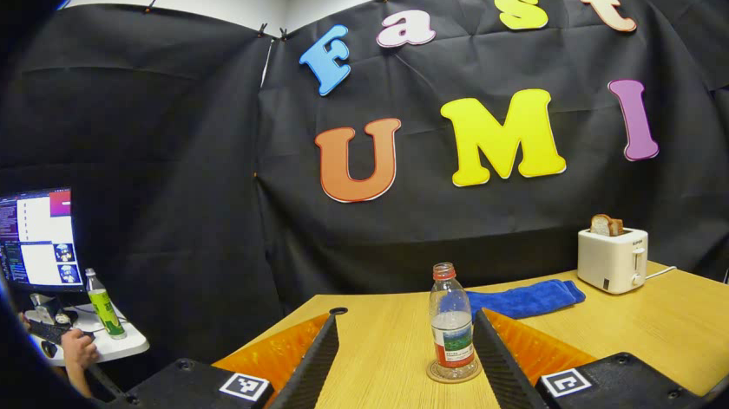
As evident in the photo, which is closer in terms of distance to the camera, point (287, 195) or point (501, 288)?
point (501, 288)

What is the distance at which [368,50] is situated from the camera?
876 millimetres

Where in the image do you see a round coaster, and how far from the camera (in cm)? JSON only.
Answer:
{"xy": [453, 374], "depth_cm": 31.0}

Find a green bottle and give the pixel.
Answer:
[104,306]

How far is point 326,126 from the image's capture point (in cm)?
90.5

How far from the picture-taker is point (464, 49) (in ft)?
2.366

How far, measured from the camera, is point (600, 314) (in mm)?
349

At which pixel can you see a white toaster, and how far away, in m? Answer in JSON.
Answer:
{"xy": [613, 258], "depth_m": 0.398}

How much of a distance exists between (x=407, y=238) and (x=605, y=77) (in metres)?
0.861

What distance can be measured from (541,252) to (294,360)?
74.5 centimetres

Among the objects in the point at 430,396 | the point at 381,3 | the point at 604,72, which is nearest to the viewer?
the point at 430,396

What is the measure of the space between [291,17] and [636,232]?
1.750m

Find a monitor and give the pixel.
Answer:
(35, 236)

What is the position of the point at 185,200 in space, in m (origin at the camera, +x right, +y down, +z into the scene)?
(-0.566, -0.011, 0.729)

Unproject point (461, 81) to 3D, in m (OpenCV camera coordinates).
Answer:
(0.281, -0.431, 0.721)

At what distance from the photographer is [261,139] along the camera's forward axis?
3.120 ft

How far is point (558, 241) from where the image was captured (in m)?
0.611

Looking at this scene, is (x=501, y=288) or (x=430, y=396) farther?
(x=501, y=288)

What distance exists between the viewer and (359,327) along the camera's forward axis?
22.12 inches

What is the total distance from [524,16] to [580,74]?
323 millimetres

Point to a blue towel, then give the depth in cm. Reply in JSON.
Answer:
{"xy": [528, 297], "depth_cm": 49.5}

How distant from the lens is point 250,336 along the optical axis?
0.770 meters
